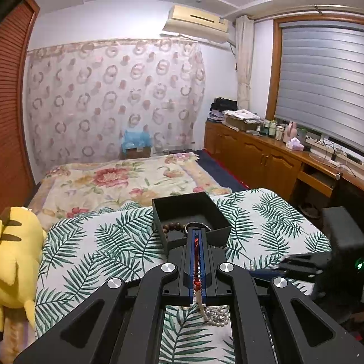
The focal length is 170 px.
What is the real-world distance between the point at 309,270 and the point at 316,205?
168.3cm

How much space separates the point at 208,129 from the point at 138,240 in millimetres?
2204

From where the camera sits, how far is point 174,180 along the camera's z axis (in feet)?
3.84

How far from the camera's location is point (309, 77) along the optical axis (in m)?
1.20

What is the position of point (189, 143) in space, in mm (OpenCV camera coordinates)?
(94, -528, 2344)

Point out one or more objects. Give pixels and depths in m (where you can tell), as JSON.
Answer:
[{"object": "brown bead bracelet", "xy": [172, 225]}, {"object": "floral bed", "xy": [118, 179], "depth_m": 1.150}, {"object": "open black box", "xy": [191, 218], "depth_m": 0.404}, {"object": "yellow plush toy", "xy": [9, 252]}, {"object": "red cord", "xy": [197, 283]}]

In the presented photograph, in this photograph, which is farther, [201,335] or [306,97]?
[306,97]

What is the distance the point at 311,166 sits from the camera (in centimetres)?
107.1

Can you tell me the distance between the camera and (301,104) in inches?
54.95

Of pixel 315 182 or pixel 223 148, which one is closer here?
pixel 315 182

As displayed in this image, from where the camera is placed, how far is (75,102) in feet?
5.11

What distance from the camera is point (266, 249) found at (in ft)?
1.04

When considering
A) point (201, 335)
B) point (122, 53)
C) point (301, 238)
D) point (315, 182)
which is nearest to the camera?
point (201, 335)

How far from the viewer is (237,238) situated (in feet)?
1.15

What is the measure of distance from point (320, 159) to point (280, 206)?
1.19 metres

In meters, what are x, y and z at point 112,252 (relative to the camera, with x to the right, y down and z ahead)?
(-0.140, 0.136, 0.300)

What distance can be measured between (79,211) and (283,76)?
7.683 feet

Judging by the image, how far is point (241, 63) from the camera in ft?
5.84
